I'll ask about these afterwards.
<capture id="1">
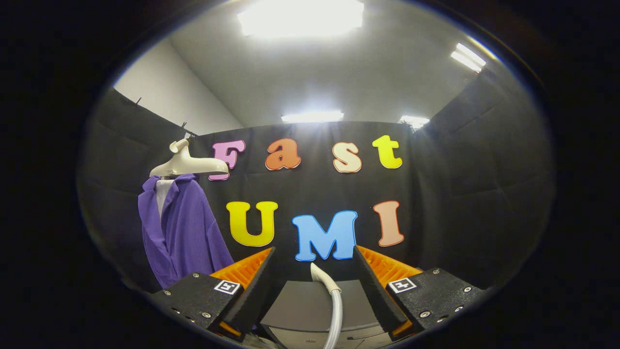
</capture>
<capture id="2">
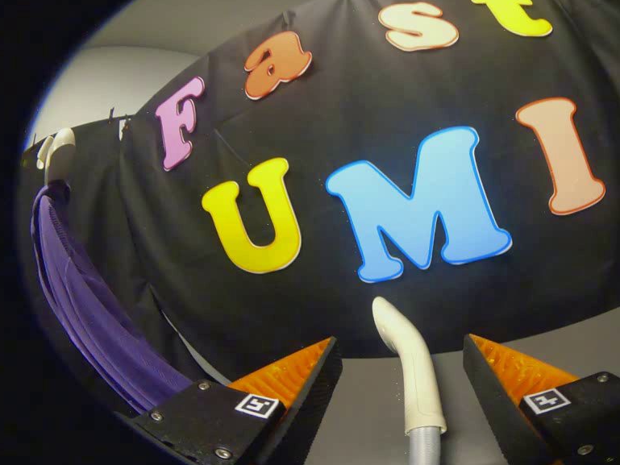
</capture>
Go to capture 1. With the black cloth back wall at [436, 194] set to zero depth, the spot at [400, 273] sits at -0.59 meters.
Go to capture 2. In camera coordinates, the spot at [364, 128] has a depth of 0.53 meters.
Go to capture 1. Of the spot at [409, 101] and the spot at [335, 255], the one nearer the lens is the spot at [335, 255].
